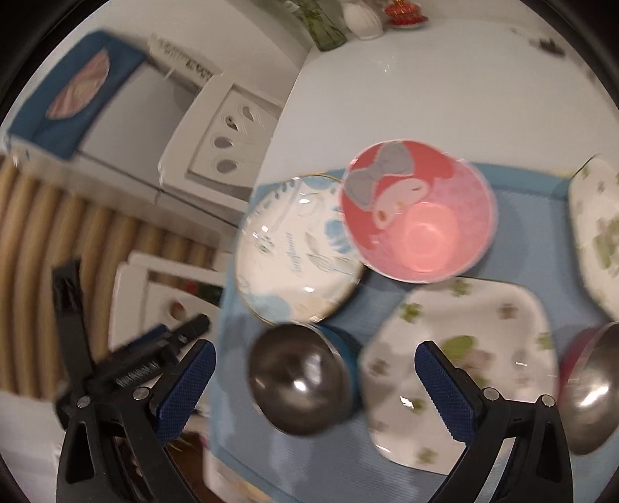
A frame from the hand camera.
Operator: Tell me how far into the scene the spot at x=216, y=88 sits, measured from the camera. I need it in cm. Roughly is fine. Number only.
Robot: 37
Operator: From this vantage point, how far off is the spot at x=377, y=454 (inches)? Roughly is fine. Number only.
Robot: 7
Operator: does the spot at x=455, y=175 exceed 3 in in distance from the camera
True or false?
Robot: true
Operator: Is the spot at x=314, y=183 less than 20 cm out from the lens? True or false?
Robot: false
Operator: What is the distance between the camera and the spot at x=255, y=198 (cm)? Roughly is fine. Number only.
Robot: 37
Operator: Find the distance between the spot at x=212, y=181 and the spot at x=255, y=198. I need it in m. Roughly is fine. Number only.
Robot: 0.13
